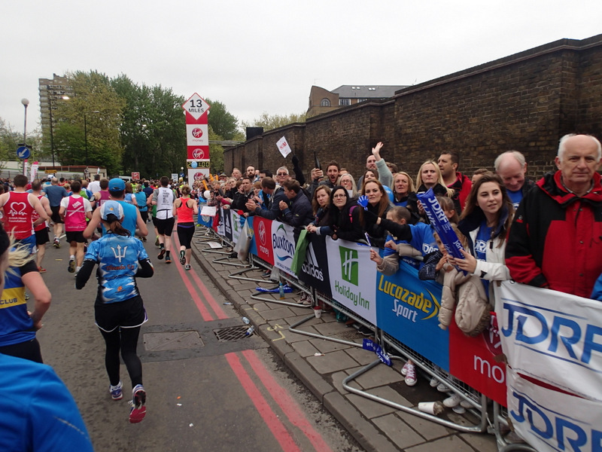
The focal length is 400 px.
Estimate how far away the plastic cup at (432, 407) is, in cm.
352.6
